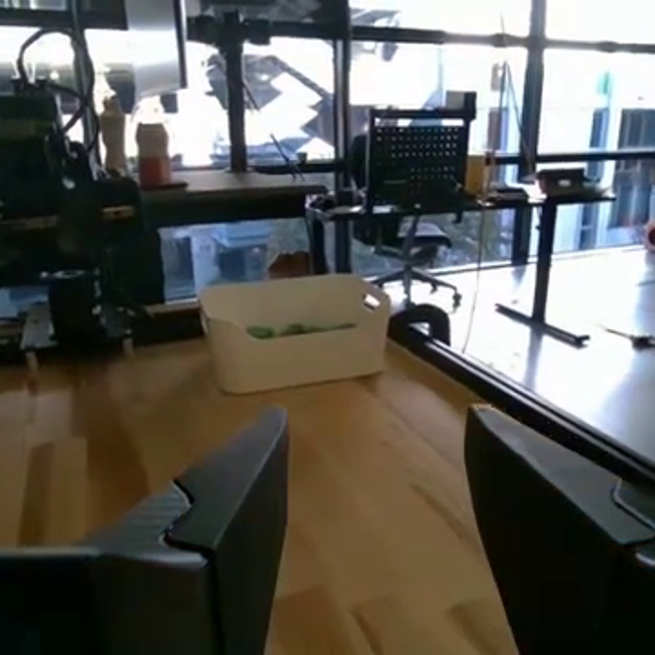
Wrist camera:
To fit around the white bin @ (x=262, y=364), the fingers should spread 188 mm.
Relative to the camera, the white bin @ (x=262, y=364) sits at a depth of 595 mm.
